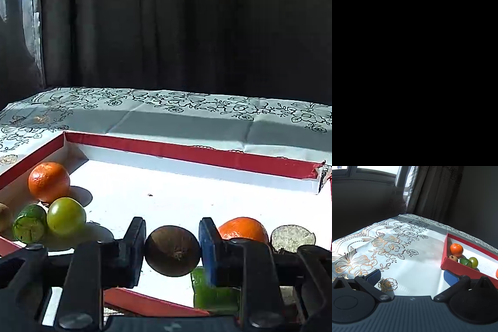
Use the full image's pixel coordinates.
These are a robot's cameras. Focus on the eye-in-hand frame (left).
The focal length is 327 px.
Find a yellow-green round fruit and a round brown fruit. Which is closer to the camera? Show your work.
Yellow-green round fruit: at (66, 216), depth ≈ 25.9 cm
Round brown fruit: at (172, 250), depth ≈ 11.4 cm
Comparison: 11.4 < 25.9
Answer: round brown fruit
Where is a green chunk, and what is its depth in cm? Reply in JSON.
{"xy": [215, 295], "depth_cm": 18.5}
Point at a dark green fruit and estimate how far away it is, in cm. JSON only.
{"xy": [30, 223], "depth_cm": 25.3}
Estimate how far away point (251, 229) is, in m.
0.22
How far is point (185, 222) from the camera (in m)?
0.29
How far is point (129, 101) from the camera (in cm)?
59.4
